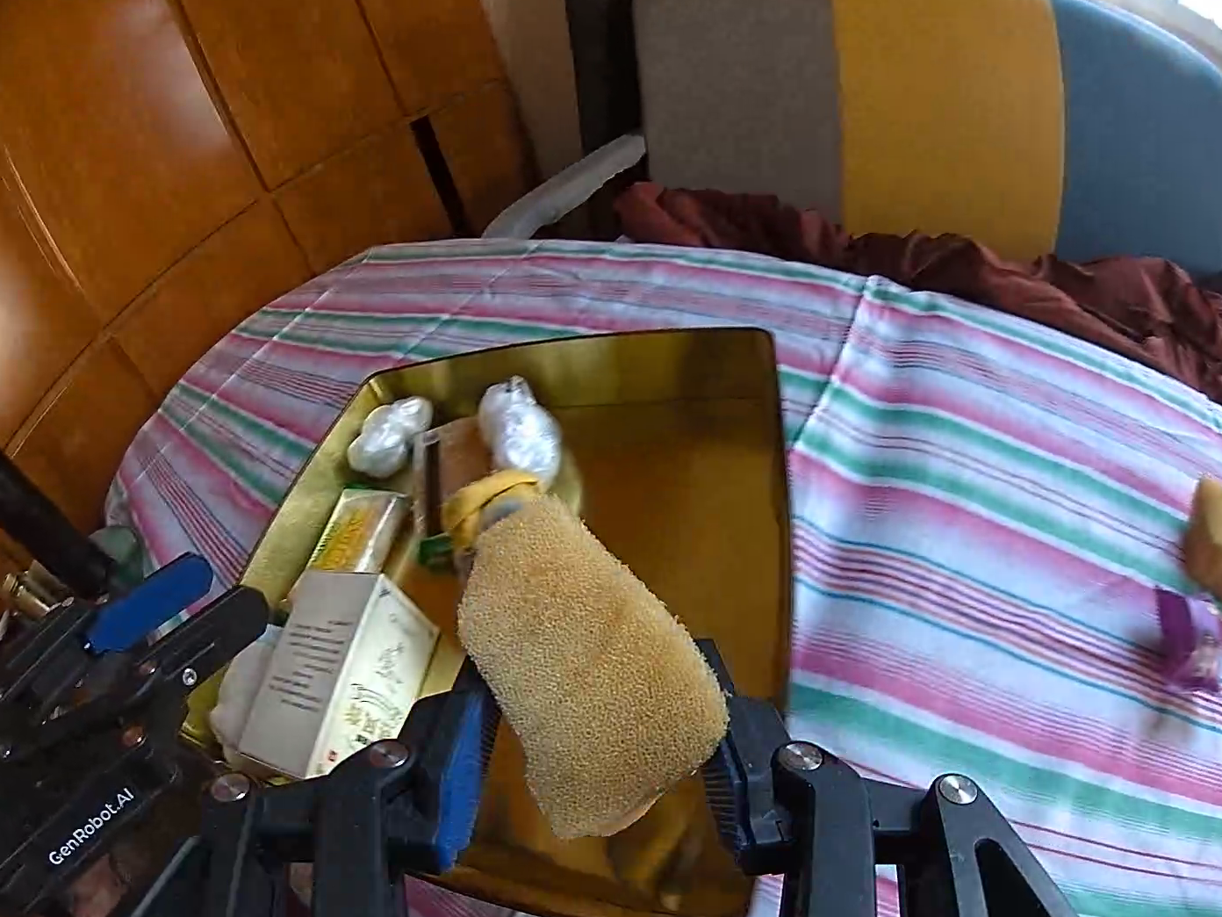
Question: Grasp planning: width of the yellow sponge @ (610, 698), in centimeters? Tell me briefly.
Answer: Measured across, the yellow sponge @ (610, 698) comes to 3.5 centimeters.

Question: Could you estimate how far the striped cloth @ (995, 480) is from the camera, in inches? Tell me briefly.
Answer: The striped cloth @ (995, 480) sits 9.0 inches from the camera.

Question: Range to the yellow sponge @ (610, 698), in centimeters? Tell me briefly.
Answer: Along the camera's viewing axis, the yellow sponge @ (610, 698) is 8.9 centimeters out.

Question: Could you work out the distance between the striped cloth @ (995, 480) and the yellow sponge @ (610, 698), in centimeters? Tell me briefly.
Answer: As the crow flies, the striped cloth @ (995, 480) to the yellow sponge @ (610, 698) is 26.1 centimeters.

